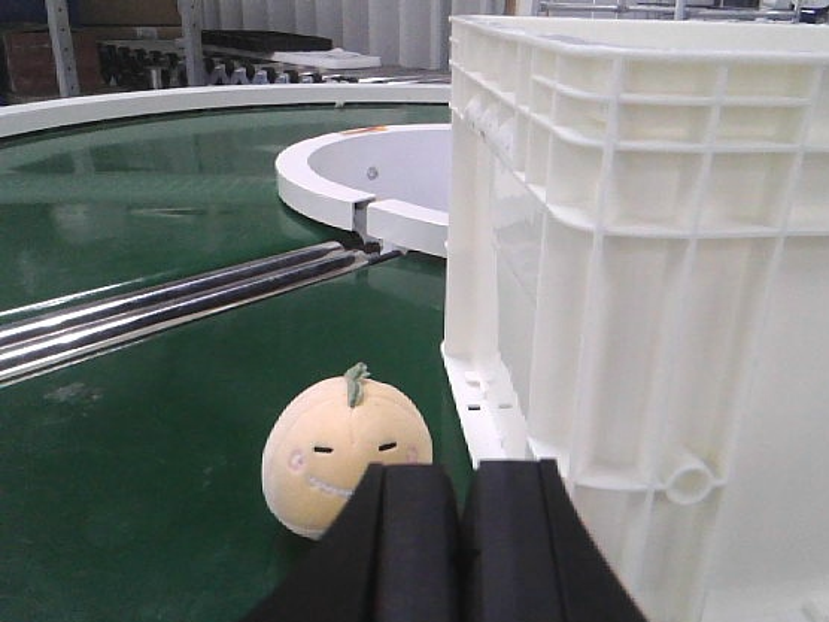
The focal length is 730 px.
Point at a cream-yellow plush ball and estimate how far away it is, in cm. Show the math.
Pixel: (346, 424)
Opposite edges: (264, 496), (407, 398)
Size in pixels = sqrt((407 - 264)**2 + (496 - 398)**2) = 173 px
True size ~ 7.8 cm
Distance from the camera = focal length * true size / size in pixels = 730 * 7.8 / 173 = 32.9 cm
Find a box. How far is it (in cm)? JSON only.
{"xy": [701, 239], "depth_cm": 22.5}
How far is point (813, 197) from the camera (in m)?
0.22
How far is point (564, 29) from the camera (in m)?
0.45
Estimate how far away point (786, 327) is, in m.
0.24
